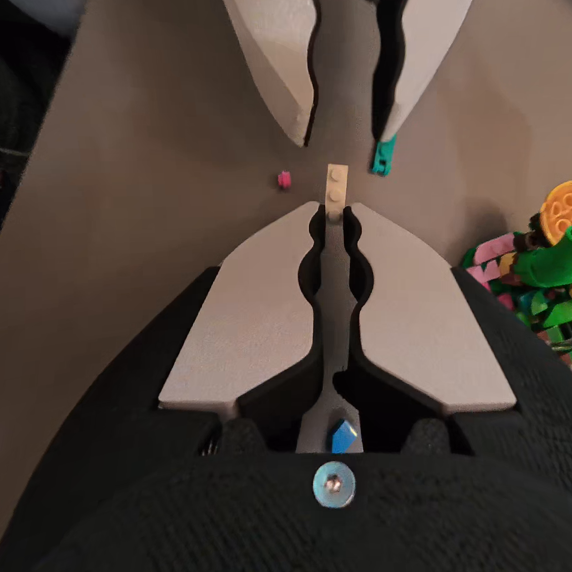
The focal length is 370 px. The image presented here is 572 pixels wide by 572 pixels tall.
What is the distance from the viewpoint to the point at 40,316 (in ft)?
0.528

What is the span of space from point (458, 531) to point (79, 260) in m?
0.158

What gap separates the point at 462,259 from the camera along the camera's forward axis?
16.4cm

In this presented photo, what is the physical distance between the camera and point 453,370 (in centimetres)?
6.9

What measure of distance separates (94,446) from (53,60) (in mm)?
322

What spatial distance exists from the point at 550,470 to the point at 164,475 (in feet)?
0.184

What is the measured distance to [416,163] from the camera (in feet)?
0.533

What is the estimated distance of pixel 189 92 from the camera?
0.159 metres

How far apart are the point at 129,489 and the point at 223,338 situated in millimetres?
29

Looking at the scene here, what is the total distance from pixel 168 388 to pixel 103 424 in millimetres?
11

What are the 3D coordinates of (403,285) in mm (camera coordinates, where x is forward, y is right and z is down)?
(87, 29, -1)

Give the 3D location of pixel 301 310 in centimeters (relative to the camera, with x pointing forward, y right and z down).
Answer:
(8.4, 0.4, 0.4)

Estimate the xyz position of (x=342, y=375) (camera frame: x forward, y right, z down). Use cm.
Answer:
(16.4, 2.6, 3.6)

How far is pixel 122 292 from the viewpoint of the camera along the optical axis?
0.161m

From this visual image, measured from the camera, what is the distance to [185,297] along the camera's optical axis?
0.300ft

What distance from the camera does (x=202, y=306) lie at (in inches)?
3.49

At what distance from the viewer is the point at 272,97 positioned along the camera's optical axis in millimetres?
111
